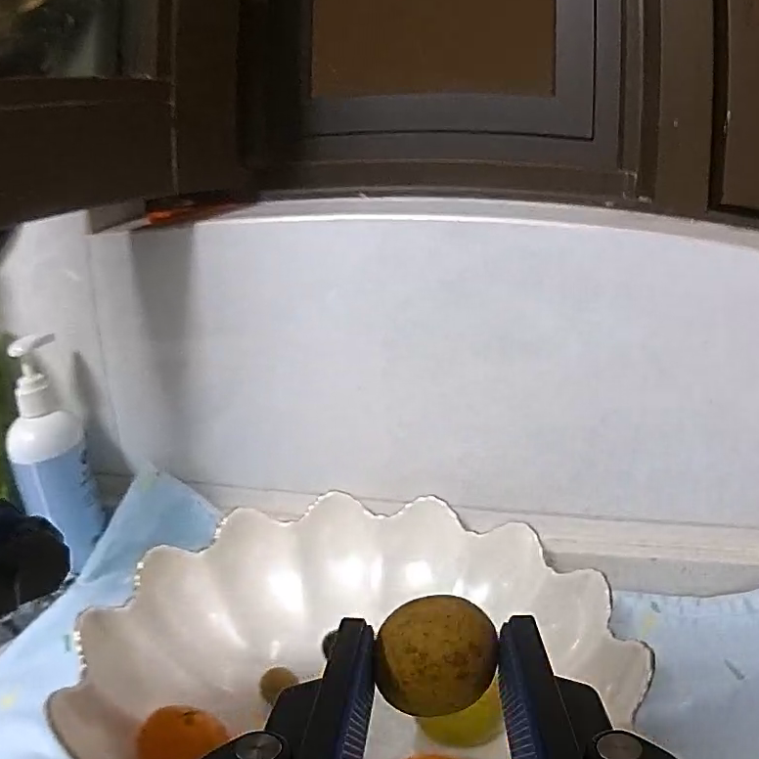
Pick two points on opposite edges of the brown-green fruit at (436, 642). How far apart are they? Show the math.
Real size: about 2.5 cm
Opposite edges: (436, 595), (436, 716)
Size in pixels = 716 - 595 = 121 px
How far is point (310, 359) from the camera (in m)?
0.37
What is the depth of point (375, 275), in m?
0.34
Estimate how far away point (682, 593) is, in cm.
39.0
